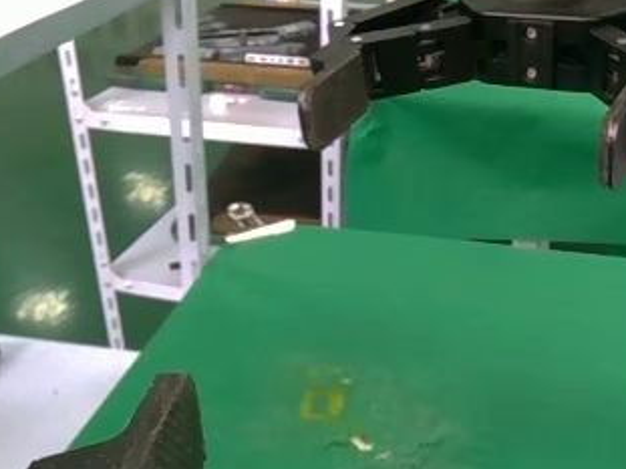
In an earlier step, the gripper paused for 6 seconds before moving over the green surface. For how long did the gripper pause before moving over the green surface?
The gripper paused for 6 seconds.
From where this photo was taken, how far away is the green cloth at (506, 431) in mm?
The depth is 595 mm.
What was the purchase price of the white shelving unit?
The photo cannot show its price.
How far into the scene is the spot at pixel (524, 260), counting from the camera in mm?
Somewhere near 808 mm.
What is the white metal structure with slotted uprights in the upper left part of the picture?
A shelving unit.
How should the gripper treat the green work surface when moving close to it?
Approach slowly and avoid scraping it.
